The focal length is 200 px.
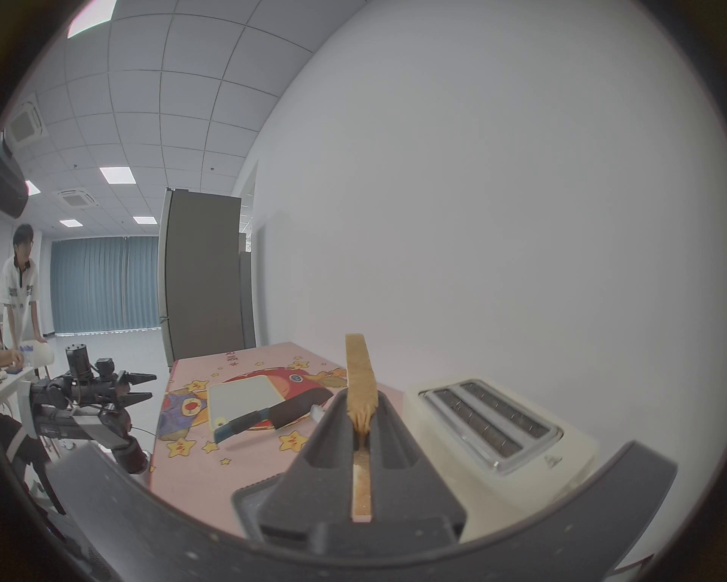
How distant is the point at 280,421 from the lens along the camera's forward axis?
34.6 cm

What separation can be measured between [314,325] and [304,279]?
20.9 centimetres

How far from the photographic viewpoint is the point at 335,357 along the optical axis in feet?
2.363

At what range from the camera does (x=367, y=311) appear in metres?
0.590

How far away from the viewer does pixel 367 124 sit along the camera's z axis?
0.551 m

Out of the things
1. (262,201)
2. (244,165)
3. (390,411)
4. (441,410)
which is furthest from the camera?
(244,165)

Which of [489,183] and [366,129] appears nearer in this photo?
[489,183]

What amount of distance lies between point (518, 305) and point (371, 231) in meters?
0.420

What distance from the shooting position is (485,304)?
1.154ft

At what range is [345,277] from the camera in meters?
0.658

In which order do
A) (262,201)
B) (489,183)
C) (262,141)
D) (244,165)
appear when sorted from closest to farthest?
(489,183) → (262,201) → (262,141) → (244,165)

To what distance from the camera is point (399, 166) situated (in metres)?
0.478

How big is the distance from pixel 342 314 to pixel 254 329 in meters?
1.307

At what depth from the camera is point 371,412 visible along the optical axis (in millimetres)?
70

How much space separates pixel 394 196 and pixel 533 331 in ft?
1.488

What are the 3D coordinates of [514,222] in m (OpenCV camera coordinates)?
(0.283, -0.130, 0.301)

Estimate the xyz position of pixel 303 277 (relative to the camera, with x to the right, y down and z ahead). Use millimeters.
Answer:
(-272, -61, 874)

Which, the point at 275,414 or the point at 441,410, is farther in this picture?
the point at 275,414

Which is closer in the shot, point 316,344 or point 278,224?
point 316,344

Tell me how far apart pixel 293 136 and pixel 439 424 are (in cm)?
147.2

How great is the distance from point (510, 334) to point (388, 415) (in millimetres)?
366

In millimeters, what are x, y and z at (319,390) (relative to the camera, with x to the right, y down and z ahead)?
(-99, 227, 416)

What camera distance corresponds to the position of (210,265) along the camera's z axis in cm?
101.6
